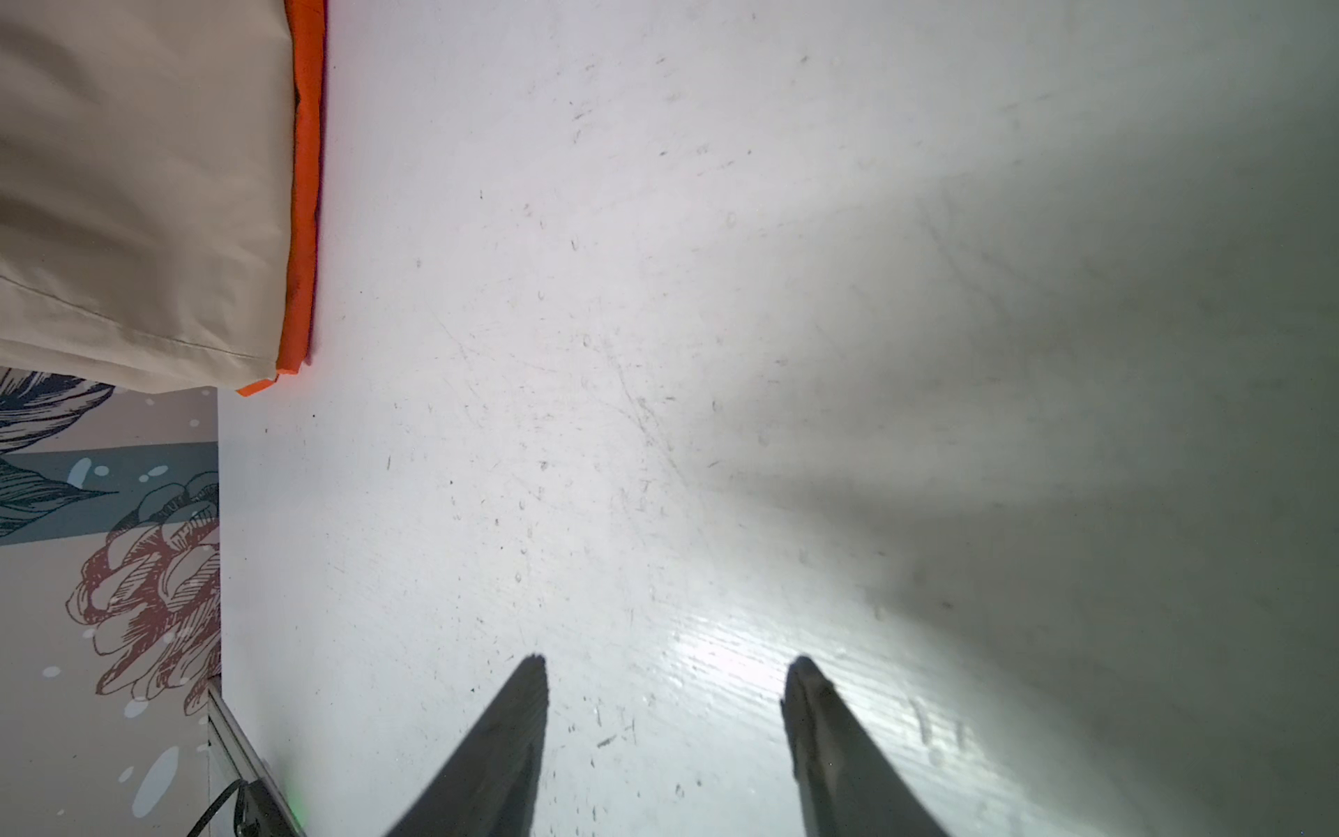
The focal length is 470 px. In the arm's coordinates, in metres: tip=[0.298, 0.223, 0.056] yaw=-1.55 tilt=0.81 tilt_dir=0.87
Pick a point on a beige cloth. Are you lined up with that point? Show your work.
Beige cloth: pixel (144, 181)
Spot straight below the gripper: (760, 610)
Offset right in the image ~ -0.329 m
Offset up in the image ~ 0.178 m
Image right, in the arm's axes = (cos(yaw), sin(yaw)) = (cos(-1.55), sin(-1.55)) = (0.021, -1.000)
Image up, in the arm's axes = (-sin(yaw), cos(yaw)) = (1.000, 0.021)
Move = offset right * image right + offset up * image up = -0.329 * (0.021, -1.000) + 0.178 * (1.000, 0.021) = (0.171, 0.333) m
New position = tip + move = (0.298, 0.223) + (0.171, 0.333) = (0.469, 0.556) m
Length of the move = sqrt(0.171**2 + 0.333**2) = 0.374 m
Lined up (within 0.02 m)? 0.374 >= 0.02, so no
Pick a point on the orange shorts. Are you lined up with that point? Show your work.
Orange shorts: pixel (304, 181)
Spot straight below the gripper: (760, 610)
Offset right in the image ~ -0.325 m
Offset up in the image ~ 0.205 m
Image right, in the arm's axes = (cos(yaw), sin(yaw)) = (cos(-1.55), sin(-1.55)) = (0.021, -1.000)
Image up, in the arm's axes = (-sin(yaw), cos(yaw)) = (1.000, 0.021)
Move = offset right * image right + offset up * image up = -0.325 * (0.021, -1.000) + 0.205 * (1.000, 0.021) = (0.198, 0.329) m
New position = tip + move = (0.298, 0.223) + (0.198, 0.329) = (0.496, 0.552) m
Length of the move = sqrt(0.198**2 + 0.329**2) = 0.384 m
Lined up (within 0.02 m)? 0.384 >= 0.02, so no
